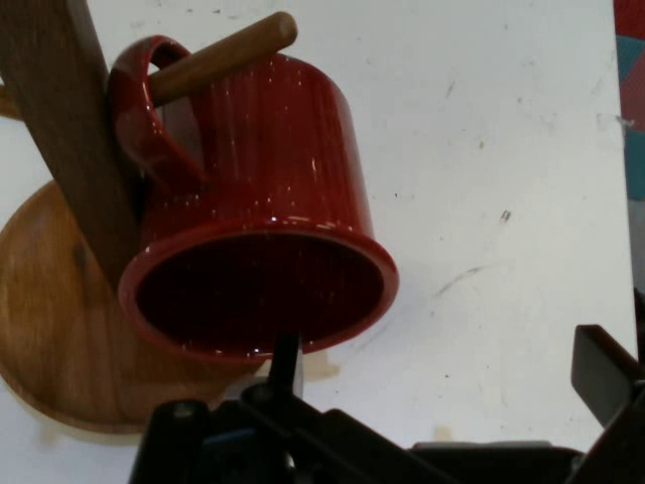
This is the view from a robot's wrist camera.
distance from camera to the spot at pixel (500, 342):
12 in
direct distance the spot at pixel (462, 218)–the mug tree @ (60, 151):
9 in
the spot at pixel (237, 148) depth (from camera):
8 in
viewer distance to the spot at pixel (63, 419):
10 in
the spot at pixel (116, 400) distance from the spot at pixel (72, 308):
2 in
